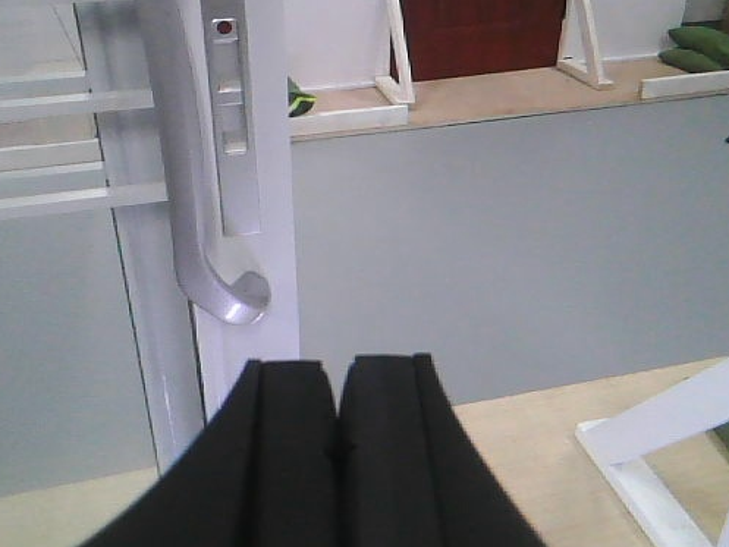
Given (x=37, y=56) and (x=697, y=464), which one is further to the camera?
(x=697, y=464)

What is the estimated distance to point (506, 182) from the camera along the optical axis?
7.967 ft

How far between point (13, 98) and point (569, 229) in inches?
75.73

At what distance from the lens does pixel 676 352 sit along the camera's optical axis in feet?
5.62

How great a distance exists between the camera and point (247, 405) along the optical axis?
10.2cm

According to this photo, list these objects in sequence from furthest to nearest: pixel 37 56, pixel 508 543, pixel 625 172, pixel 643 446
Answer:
pixel 625 172, pixel 643 446, pixel 37 56, pixel 508 543

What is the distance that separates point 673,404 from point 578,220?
1150 millimetres

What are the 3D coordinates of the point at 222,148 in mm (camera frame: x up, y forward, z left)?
(84, 483, 95)

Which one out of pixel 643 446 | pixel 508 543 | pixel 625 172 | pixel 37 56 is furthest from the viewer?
pixel 625 172

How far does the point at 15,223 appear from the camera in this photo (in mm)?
478

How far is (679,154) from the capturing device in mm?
2656

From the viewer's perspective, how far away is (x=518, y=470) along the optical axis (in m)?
1.39

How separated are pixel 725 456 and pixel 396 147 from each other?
5.132 ft

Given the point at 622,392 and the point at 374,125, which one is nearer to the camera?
the point at 622,392

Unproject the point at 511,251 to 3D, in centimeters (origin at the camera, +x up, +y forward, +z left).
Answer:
(6.2, 206.3, -41.6)

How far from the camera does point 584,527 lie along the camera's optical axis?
4.213 ft

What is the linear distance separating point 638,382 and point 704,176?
1234 mm

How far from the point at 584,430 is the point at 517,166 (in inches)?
51.52

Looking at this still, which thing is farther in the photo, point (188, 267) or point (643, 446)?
point (643, 446)

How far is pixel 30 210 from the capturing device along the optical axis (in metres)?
0.48

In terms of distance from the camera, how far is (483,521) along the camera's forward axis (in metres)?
0.08

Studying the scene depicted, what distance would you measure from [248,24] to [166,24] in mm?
51

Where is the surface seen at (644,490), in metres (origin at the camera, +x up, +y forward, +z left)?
(-0.375, 1.321, -0.487)
